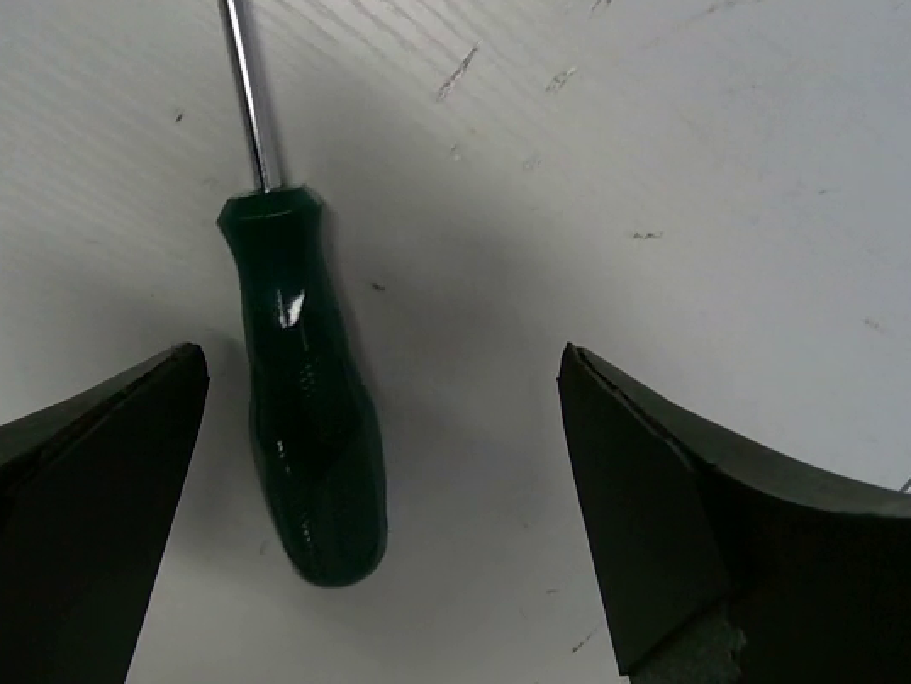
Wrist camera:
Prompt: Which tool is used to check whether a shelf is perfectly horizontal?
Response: A spirit level

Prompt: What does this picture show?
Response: A screwdriver with a dark green handle lies on a scuffed, pale surface between two dark gripper fingers.

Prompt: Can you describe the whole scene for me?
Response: A shiny dark green screwdriver handle is left of centre, with its metal shaft running up out of the top of the photo. The pale surface under it has small dark scuffs and soft shadows. Two dark gripper fingers reach in from the lower left and lower right.

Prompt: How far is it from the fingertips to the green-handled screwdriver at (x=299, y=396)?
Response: 20 millimeters.

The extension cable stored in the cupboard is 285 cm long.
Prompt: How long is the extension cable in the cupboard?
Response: 285 cm

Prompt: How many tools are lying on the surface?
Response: Just one.

